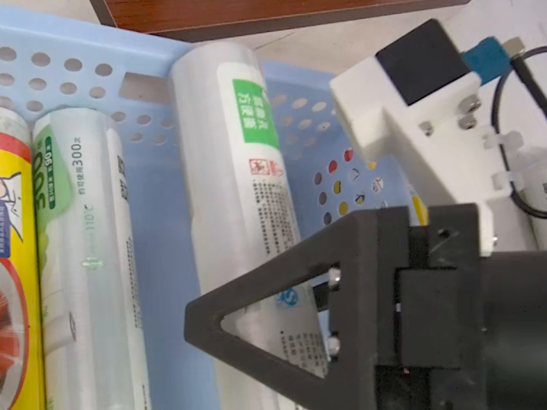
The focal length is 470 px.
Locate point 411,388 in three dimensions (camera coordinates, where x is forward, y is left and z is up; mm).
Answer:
(145, -41, -53)

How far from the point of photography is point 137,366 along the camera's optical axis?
0.668 ft

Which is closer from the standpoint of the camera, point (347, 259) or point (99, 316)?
point (347, 259)

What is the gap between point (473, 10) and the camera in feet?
2.134

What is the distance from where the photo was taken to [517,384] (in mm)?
149

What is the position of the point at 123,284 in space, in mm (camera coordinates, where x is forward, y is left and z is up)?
(215, 73, -36)

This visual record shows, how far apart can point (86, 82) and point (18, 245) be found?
0.083 meters

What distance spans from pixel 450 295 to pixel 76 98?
0.195 m

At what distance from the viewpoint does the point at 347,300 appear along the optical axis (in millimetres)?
150

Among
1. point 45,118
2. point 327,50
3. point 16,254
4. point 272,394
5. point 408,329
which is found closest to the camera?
point 408,329

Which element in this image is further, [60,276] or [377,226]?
[60,276]

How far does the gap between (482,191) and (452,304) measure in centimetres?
6.3

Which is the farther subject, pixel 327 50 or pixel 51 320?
pixel 327 50

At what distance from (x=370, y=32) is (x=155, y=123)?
0.305 meters

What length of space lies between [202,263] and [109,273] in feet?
0.160

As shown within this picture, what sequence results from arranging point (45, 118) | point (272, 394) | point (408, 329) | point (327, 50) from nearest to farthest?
1. point (408, 329)
2. point (272, 394)
3. point (45, 118)
4. point (327, 50)

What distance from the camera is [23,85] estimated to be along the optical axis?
222 millimetres

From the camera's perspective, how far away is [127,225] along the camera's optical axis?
0.764 feet

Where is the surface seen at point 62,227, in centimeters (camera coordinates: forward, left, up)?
(21.0, 10.1, -1.0)

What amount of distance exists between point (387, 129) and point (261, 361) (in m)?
0.106

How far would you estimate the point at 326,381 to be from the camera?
14.9 centimetres

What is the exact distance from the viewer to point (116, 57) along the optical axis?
8.94 inches

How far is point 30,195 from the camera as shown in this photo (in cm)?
21.7
